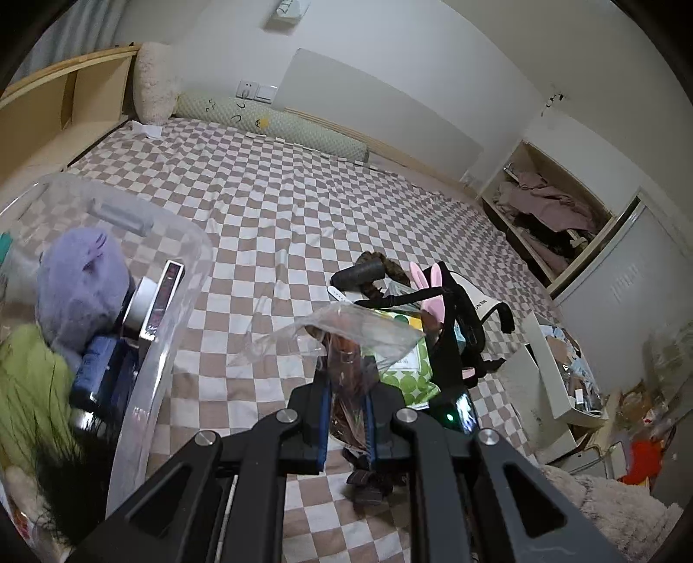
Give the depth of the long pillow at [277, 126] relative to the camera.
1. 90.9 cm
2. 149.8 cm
1
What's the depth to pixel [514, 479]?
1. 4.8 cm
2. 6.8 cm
1
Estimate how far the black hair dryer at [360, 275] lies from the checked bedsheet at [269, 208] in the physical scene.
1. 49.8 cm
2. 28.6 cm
2
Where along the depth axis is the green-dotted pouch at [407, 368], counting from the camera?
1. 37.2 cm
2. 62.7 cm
1
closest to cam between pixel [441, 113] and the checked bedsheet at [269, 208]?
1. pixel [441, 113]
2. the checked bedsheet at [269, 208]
2
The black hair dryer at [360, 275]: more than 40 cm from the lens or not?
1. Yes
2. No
1
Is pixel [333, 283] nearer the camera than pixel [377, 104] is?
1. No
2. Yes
2
